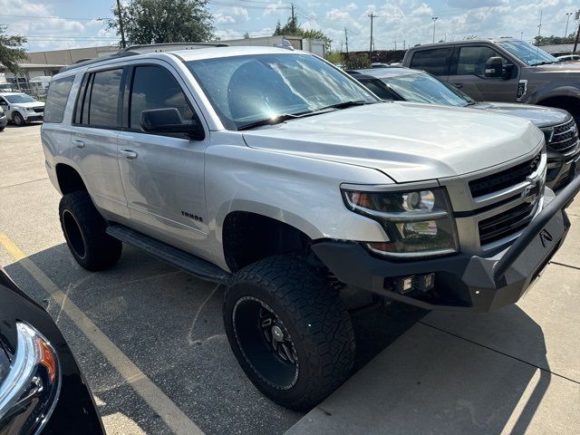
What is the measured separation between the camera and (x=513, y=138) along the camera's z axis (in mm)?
2521

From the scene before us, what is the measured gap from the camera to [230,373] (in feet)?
9.91

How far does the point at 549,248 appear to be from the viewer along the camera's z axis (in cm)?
240

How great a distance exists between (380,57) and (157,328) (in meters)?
53.4

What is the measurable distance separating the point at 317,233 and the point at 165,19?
4095 centimetres

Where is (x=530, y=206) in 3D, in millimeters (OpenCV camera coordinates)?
(1338, -63, 2586)

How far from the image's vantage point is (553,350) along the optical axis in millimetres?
2988

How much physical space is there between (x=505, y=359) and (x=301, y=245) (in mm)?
1475

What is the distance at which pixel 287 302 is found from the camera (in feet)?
7.73

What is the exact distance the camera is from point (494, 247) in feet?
7.39

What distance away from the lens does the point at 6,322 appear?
6.01 ft

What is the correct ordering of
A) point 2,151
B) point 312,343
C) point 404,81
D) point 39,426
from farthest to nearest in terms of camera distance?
point 2,151
point 404,81
point 312,343
point 39,426

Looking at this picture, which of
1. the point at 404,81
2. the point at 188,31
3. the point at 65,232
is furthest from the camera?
the point at 188,31

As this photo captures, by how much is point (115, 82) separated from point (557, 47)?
5578 centimetres

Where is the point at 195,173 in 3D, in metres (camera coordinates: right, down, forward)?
(-0.61, -0.28, 2.99)

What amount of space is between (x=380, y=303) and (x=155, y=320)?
76.6 inches

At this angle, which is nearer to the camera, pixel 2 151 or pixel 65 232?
pixel 65 232

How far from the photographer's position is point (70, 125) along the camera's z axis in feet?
14.9

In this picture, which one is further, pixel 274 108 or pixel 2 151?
pixel 2 151

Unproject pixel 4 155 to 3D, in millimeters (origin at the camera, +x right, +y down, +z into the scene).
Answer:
(-8604, -1874, 14039)

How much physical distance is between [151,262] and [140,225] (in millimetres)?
1158

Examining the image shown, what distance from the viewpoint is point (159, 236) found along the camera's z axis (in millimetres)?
3736

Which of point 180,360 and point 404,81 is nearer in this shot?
point 180,360
